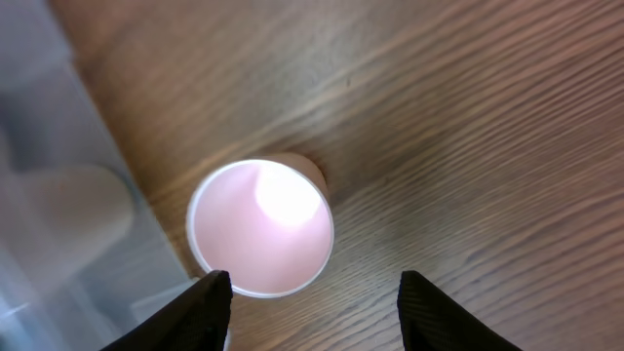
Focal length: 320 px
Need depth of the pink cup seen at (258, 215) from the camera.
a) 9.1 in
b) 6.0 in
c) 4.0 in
a
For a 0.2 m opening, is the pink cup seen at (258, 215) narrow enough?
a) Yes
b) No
a
